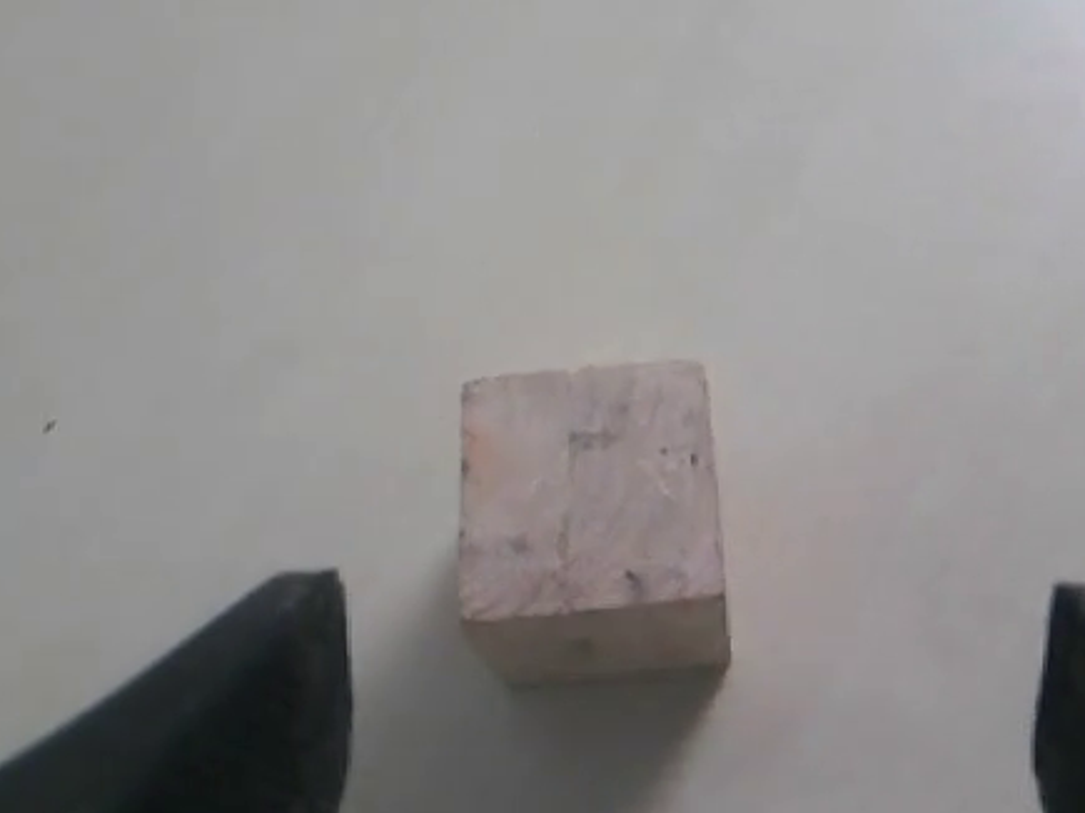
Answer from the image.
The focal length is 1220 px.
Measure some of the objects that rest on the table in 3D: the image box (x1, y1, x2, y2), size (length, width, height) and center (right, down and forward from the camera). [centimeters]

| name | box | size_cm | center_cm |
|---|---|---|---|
| wooden cube | [459, 362, 731, 683] | [4.0, 3.8, 3.9] | [1.0, 2.1, 20.2] |

